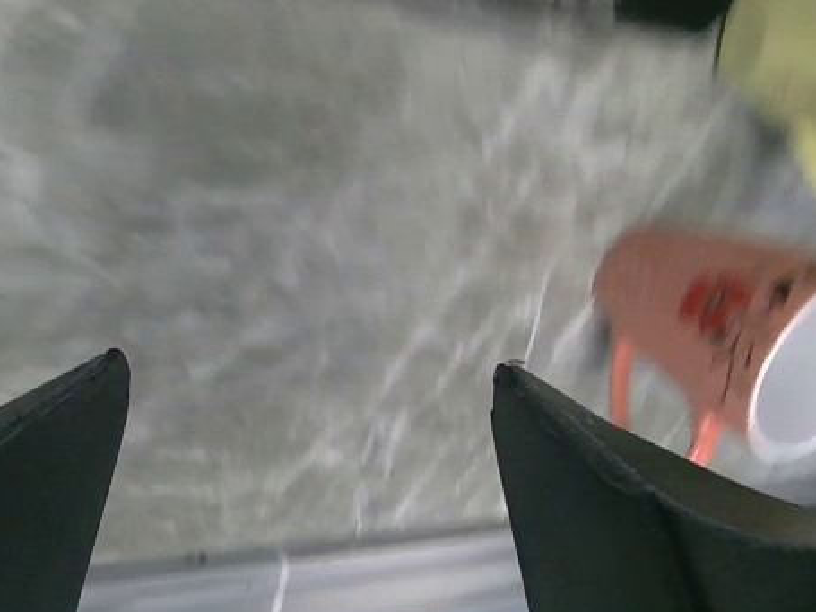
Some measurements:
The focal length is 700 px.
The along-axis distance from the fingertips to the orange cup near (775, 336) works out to 6.9 cm.
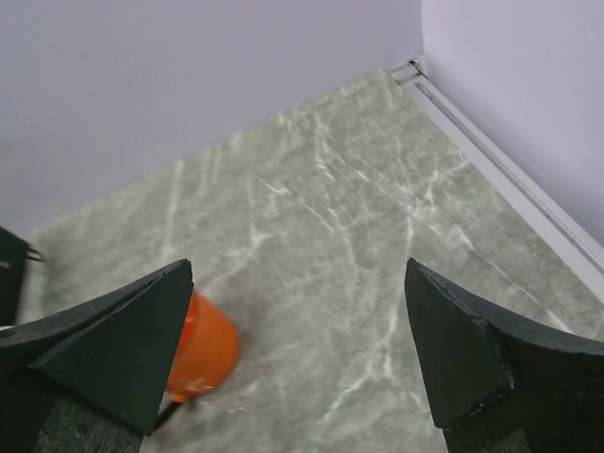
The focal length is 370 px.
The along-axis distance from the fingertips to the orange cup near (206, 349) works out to 3.2 cm.
